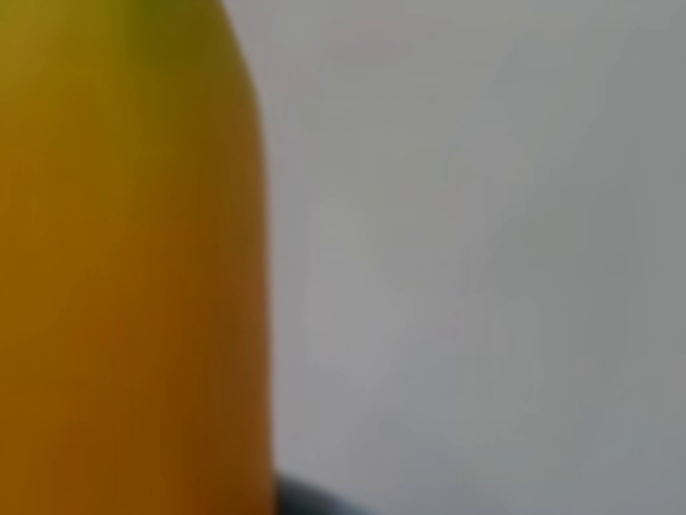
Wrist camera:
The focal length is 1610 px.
Input: Could you work out the distance between point (495, 388) and point (294, 473)? Give it in inches. Reply in plain English.
Output: Approximately 1.6 in.
Input: the depth at point (372, 308)? Give it in inches. Reply in plain English.
Output: I'd say 12.7 in.
Input: hey which is further back, point (310, 28) or point (484, 438)
Reply in plain English.
Output: The more distant is point (310, 28).
Input: i need the depth for point (431, 377)
Give it in inches. Reply in plain English.
Output: Depth: 12.3 in.
Input: how far away is point (294, 473) from the camera in this shot
Give it in inches. Reply in plain English.
Output: Point (294, 473) sits about 12.0 in away.
Input: Say the depth of point (495, 388). Give it in inches. Reply in plain English.
Output: 12.1 in from the camera.
